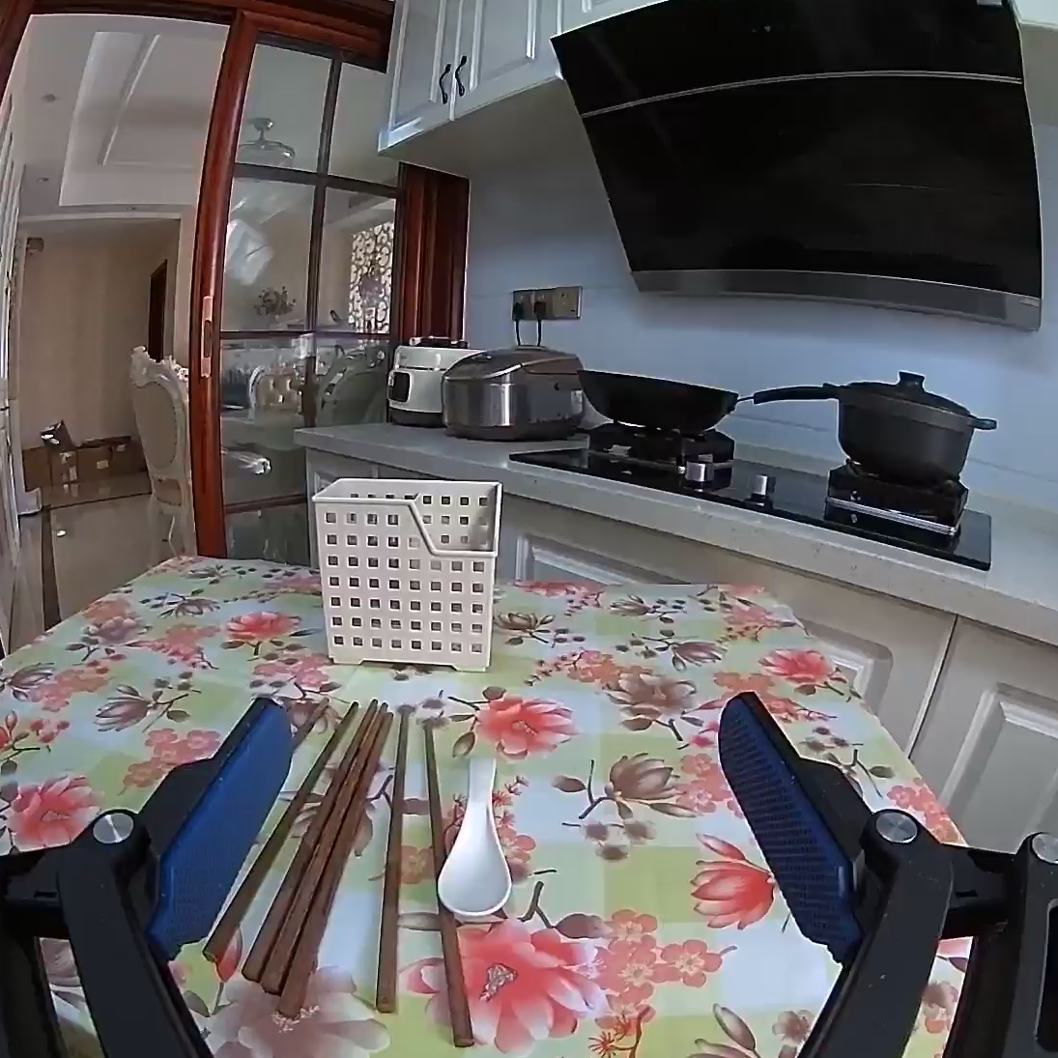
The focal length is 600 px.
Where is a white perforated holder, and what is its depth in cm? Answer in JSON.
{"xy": [407, 551], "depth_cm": 46.3}
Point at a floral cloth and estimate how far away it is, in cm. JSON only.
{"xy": [648, 991], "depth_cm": 20.8}
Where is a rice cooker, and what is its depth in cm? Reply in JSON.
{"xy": [417, 372], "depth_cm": 153.7}
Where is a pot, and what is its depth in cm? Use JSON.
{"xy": [906, 433], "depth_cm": 67.9}
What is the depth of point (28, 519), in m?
3.486
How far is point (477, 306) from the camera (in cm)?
178.4
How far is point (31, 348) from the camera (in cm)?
399.3
